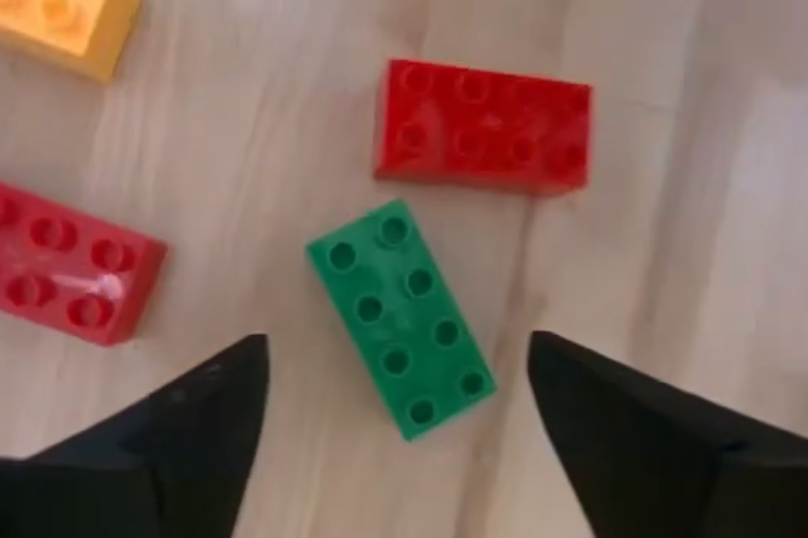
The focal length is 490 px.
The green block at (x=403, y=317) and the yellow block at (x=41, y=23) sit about 12 centimetres from each other.
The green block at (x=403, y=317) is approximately 3 centimetres in width.
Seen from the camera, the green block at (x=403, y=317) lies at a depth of 14 centimetres.
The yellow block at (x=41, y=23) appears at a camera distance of 13 centimetres.
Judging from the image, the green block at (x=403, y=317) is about 6 centimetres long.
